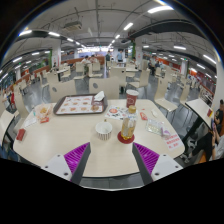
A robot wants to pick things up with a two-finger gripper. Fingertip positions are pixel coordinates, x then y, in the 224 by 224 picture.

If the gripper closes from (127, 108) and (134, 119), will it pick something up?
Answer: Yes

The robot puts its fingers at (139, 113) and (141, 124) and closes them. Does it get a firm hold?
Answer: No

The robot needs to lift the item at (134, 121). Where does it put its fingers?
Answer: [[122, 112], [140, 115]]

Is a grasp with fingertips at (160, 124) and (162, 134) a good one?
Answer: No

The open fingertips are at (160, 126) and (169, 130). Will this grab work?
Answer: No

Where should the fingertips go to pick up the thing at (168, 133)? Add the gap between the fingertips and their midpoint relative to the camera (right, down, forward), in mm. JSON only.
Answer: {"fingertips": [[160, 132], [170, 135]], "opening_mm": 79, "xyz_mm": [316, 136, 438]}

